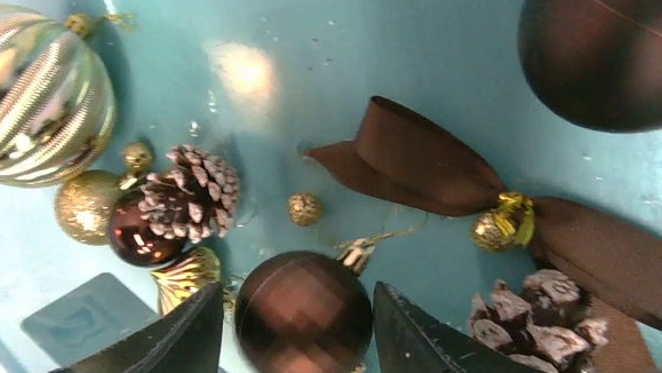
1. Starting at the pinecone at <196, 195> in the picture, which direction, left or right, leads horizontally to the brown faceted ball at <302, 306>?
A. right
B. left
A
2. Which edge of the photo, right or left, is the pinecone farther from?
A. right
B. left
A
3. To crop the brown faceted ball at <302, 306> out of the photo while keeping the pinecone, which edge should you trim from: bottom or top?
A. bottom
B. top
A
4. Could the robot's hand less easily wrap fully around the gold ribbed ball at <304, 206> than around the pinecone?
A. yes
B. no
B
